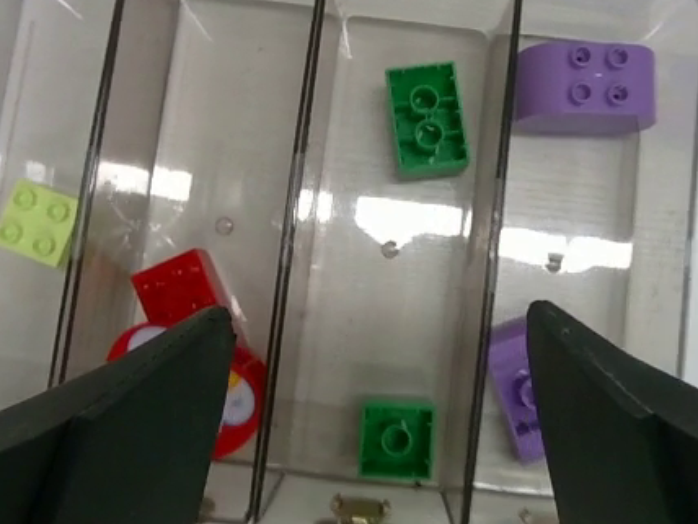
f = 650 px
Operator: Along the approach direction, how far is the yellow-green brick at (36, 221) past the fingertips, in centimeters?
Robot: 10.7cm.
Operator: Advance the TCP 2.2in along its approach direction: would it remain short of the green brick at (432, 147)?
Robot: Yes.
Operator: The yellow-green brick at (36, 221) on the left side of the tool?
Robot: Yes.
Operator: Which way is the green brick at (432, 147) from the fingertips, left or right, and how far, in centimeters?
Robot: Right 2.0cm.
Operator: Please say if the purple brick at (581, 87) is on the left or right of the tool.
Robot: Right.
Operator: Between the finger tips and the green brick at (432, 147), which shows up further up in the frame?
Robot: The green brick at (432, 147).
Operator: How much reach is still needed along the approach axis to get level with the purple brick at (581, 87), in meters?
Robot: 0.144m.
